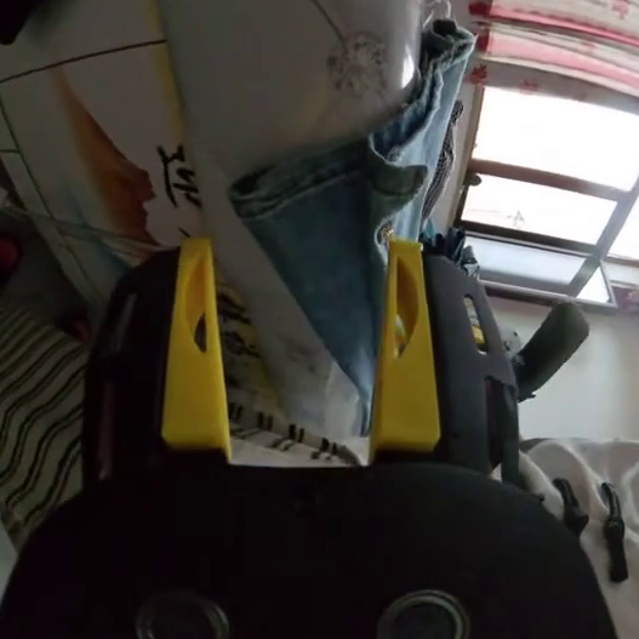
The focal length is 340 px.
**Question:** Between the spot at pixel x=520, y=221 and the spot at pixel x=593, y=228, how far is it, in m? Round it.
**Answer:** Close to 0.7 m.

**Question:** Please tell me the depth of the spot at pixel x=505, y=175 as seen from the camera. Give it in m. Round it.
**Answer:** Roughly 2.0 m.

**Question:** Between the spot at pixel x=581, y=205 and the spot at pixel x=148, y=452, which is further from where the shot was taken?
**Answer:** The spot at pixel x=581, y=205, by depth.

**Question:** Q: distance between the spot at pixel x=252, y=10 and the spot at pixel x=505, y=175, in m? Round it.
**Answer:** Roughly 2.4 m.

**Question:** Estimate how far from the lens the spot at pixel x=520, y=221 is. Give it in m. Round it.
**Answer:** 2.3 m or so.

**Question:** Report the depth value at the spot at pixel x=252, y=10. Give it in m. Round it.
**Answer:** Looks like 0.1 m.

